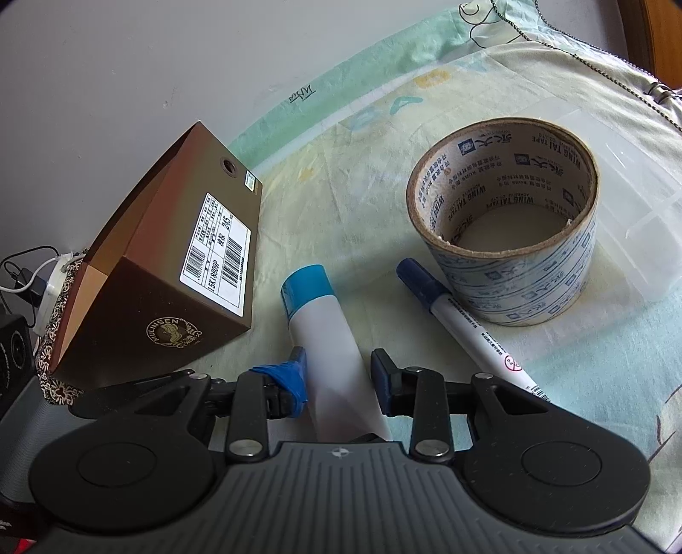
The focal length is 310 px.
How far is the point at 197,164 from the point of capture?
25.6cm

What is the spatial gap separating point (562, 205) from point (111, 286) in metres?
0.276

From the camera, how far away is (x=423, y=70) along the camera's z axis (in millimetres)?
292

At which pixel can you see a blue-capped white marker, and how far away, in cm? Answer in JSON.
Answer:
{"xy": [465, 328], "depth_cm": 13.7}

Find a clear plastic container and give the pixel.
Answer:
(640, 213)

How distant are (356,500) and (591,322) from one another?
13.1 cm

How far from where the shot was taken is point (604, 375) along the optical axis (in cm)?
9.6

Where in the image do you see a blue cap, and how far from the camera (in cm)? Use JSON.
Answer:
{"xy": [308, 287], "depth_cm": 17.3}

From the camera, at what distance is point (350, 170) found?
0.866 feet

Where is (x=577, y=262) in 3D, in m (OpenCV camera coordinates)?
(0.090, -0.006, 0.097)

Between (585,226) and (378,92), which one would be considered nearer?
(585,226)

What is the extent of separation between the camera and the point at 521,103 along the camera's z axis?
19.6 centimetres

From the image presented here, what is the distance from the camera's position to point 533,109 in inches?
7.33

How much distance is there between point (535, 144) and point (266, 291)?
21.5 centimetres

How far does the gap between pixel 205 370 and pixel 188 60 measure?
34.8cm

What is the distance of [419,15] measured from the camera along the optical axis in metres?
0.265

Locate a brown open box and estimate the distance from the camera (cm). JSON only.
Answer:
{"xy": [171, 277], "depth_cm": 18.8}

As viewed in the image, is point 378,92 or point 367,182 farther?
point 378,92

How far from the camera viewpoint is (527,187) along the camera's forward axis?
15.1 cm

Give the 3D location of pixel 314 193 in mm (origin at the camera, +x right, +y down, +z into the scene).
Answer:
(-25, -77, 279)

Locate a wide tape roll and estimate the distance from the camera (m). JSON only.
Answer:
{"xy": [512, 226], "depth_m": 0.162}

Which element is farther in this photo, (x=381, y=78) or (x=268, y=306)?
(x=381, y=78)
